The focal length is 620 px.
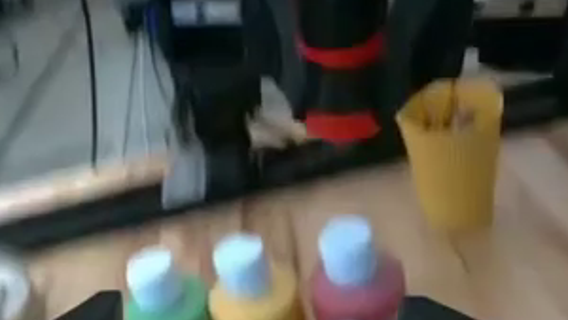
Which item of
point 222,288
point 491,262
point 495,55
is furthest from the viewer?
point 491,262

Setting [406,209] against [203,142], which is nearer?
[406,209]

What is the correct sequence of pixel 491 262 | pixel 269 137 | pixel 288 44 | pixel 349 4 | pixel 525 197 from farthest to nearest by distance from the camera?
1. pixel 269 137
2. pixel 525 197
3. pixel 491 262
4. pixel 288 44
5. pixel 349 4

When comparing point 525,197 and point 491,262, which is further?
point 525,197

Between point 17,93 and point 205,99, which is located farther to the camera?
point 17,93

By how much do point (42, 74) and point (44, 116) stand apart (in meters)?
0.84

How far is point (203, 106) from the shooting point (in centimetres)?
60.6

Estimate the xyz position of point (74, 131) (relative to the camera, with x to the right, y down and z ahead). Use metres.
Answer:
(-1.131, -0.155, 3.217)

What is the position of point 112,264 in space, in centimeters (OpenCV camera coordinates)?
(-17.9, 10.8, 61.7)

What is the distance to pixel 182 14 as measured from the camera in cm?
29.3

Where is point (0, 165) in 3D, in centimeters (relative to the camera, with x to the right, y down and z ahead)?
(-148.5, 2.5, 306.4)

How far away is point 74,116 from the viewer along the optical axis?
3.41 m

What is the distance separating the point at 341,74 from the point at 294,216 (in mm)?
419

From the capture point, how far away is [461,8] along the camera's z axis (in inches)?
10.17

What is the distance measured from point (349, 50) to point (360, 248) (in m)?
0.12

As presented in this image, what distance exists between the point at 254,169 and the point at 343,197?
0.11 m

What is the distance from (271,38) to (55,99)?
12.350ft

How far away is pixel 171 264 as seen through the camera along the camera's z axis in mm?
319

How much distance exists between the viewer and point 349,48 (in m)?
0.20

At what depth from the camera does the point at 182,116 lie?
61.0 centimetres

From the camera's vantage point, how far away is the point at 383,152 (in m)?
0.66

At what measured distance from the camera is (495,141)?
0.51 m

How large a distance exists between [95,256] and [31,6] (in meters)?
5.07
